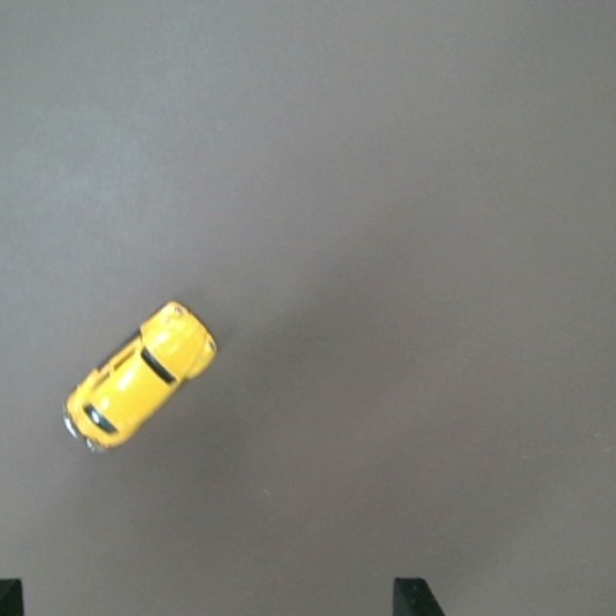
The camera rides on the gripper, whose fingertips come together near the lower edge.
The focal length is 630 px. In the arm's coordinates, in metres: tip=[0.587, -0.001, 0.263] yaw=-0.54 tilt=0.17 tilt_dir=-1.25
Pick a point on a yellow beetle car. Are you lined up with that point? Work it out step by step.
Yellow beetle car: at (170, 350)
Going straight down, the gripper lands at: (184, 376)
Offset right in the image ≈ -0.008 m
Offset up in the image ≈ 0.017 m
Image right, in the arm's axes = (cos(yaw), sin(yaw)) = (cos(-0.54), sin(-0.54)) = (0.858, -0.514)
Image up, in the arm's axes = (-sin(yaw), cos(yaw)) = (0.514, 0.858)
Move = offset right × image right + offset up × image up = -0.008 × (0.858, -0.514) + 0.017 × (0.514, 0.858) = (0.002, 0.019) m
New position = tip + move = (0.587, -0.001) + (0.002, 0.019) = (0.589, 0.018) m
Length of the move = √(0.002² + 0.019²) = 0.019 m
Lined up (within 0.02 m)? 0.019 < 0.02, so yes
